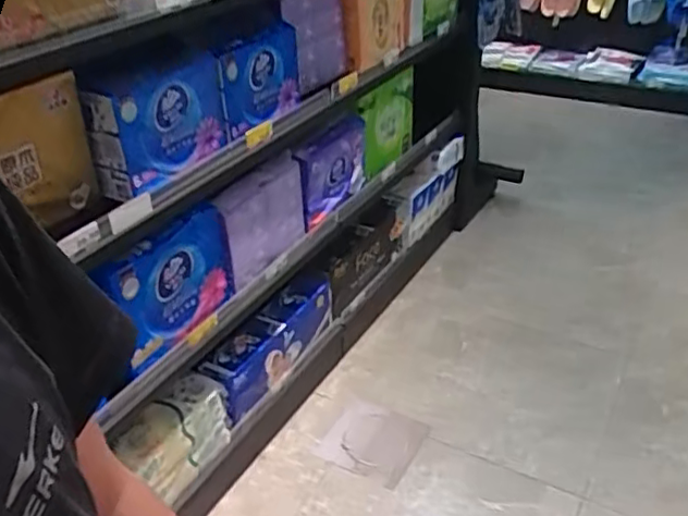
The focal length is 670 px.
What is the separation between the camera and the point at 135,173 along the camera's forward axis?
124.4 cm

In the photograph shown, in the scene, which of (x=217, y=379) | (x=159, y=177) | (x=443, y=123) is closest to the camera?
(x=159, y=177)

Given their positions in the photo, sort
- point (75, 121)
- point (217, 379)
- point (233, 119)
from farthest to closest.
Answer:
1. point (217, 379)
2. point (233, 119)
3. point (75, 121)

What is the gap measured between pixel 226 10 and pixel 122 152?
40.2 cm

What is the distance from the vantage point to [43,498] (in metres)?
0.26

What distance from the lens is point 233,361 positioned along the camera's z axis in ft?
5.57

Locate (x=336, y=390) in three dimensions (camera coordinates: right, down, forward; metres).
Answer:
(-0.022, 0.410, 2.084)

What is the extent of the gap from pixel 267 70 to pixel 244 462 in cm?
102.1

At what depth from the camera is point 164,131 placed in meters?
1.27

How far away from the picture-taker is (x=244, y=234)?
5.197 feet

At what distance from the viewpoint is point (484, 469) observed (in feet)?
5.81

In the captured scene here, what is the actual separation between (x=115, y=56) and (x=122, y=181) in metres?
0.22

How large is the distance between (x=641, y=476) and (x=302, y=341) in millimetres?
966

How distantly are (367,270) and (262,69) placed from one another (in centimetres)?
86.5

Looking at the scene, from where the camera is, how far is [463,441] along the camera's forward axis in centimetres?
186.0

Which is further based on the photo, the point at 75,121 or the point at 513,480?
the point at 513,480

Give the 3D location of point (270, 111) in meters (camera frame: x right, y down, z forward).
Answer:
(-0.174, -0.347, 1.594)

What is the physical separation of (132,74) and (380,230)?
4.170ft

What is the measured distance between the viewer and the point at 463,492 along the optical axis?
1.71 metres

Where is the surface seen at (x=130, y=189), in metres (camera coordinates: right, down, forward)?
(-0.399, -0.127, 1.253)

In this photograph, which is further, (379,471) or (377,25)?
(377,25)

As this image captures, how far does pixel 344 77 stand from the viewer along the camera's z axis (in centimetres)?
180.4
